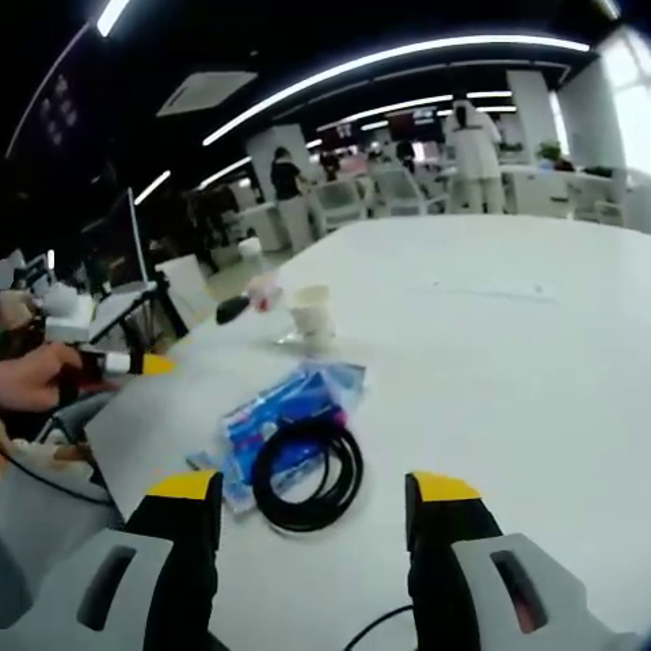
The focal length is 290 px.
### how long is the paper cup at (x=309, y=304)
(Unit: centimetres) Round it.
about 10 cm

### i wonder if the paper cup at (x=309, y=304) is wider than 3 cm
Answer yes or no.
yes

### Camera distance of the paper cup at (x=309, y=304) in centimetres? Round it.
about 40 cm

